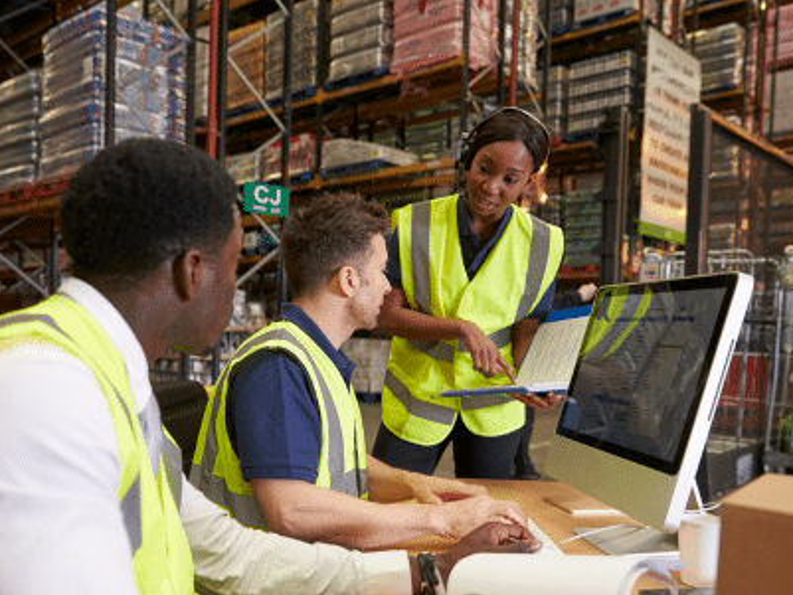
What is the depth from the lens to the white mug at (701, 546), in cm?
114.3
